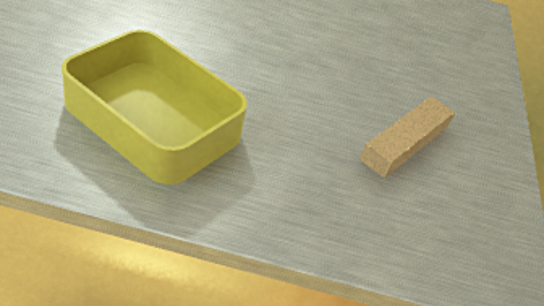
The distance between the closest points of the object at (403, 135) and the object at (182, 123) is 161mm.
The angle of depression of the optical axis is 44°.
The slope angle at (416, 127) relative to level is 1°.
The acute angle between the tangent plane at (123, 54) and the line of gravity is 0°.
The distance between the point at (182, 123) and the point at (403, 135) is 295mm.
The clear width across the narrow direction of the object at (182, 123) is 137mm.
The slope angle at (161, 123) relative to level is 0°.
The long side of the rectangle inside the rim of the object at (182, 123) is 198mm.
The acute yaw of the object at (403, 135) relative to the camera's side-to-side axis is 47°.
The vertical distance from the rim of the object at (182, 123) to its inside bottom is 53mm.
